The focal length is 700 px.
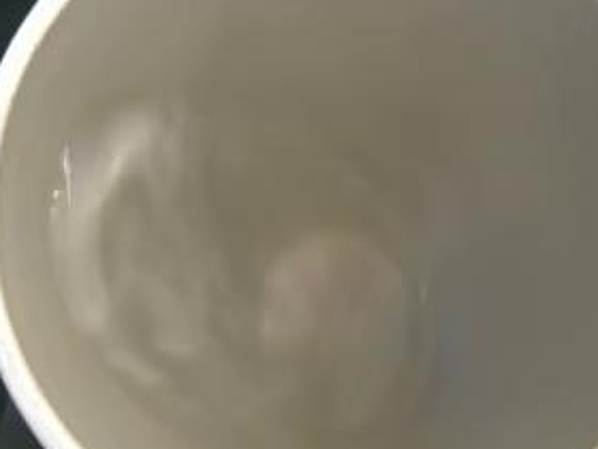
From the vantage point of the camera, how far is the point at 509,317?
0.350 feet

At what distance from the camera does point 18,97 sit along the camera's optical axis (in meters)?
0.07

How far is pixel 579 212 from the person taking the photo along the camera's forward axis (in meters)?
0.09

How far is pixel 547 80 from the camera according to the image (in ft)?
0.30

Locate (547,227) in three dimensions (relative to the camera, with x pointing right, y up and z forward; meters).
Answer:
(0.035, -0.001, 0.100)

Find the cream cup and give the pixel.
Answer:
(342, 231)

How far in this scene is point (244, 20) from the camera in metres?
0.10

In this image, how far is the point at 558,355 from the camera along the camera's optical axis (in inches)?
3.55

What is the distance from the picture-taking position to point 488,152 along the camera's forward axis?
0.356 feet

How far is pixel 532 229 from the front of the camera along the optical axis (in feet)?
0.34

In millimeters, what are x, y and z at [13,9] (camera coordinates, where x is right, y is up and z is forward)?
(-153, 115, 368)
